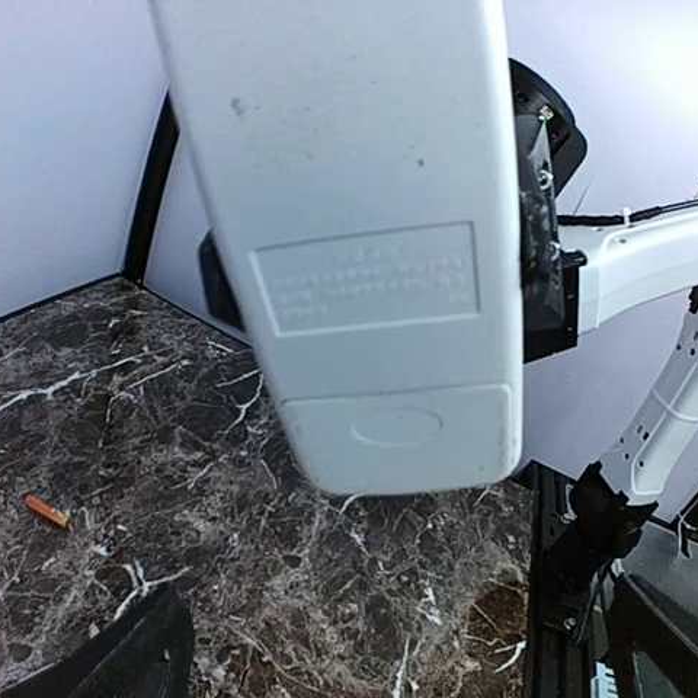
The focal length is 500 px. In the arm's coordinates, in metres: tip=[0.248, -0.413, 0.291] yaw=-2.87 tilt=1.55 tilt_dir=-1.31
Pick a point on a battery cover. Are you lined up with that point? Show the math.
Battery cover: at (397, 423)
Going straight down, the gripper lands: below the picture
Error right in the picture: about -0.013 m
Error up in the picture: about 0.025 m
Picture right, in the arm's axes = (cos(yaw), sin(yaw)) = (cos(-2.87), sin(-2.87)) = (-0.963, -0.268)
Picture up, in the arm's axes = (-sin(yaw), cos(yaw)) = (0.268, -0.963)
Move = error right * picture right + error up * picture up = -0.013 * (-0.963, -0.268) + 0.025 * (0.268, -0.963) = (0.019, -0.021) m
Goal = tip + move = (0.248, -0.413) + (0.019, -0.021) = (0.267, -0.434) m
Distance to move = sqrt(0.019^2 + (-0.021)^2) = 0.028 m
Lined up (within 0.02 m)? 0.028 >= 0.02, so no
